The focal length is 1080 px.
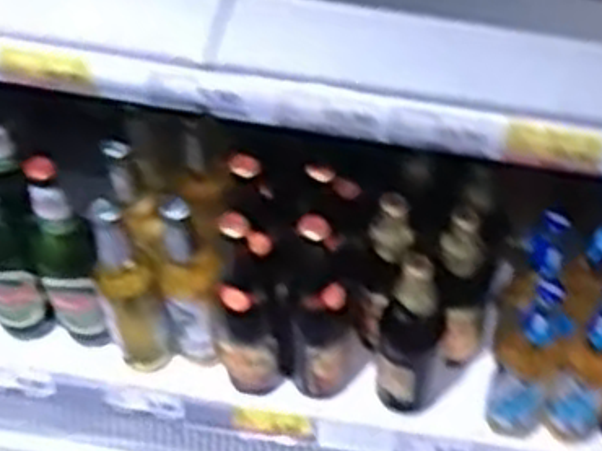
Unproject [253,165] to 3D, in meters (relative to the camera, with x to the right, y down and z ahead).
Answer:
(-0.047, -0.059, 1.111)

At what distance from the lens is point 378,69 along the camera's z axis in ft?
3.62

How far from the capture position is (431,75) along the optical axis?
109.5 cm

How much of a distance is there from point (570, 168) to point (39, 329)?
0.69 meters

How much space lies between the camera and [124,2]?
1107 millimetres

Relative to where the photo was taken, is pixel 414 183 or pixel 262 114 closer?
pixel 262 114

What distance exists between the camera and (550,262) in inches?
43.61

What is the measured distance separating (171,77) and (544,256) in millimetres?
413

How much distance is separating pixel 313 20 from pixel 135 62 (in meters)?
0.18

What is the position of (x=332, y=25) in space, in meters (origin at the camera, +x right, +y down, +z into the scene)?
(0.033, -0.196, 1.095)

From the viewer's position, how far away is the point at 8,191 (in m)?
1.24

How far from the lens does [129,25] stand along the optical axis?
44.17 inches

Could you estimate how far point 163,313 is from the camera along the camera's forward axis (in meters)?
1.23

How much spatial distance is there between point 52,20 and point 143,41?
93 millimetres

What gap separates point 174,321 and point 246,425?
156mm

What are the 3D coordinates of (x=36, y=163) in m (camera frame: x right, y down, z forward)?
(-0.259, -0.059, 1.115)

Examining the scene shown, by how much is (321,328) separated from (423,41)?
32.8 centimetres

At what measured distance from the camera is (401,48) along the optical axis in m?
1.10

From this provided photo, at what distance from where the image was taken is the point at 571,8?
42.06 inches
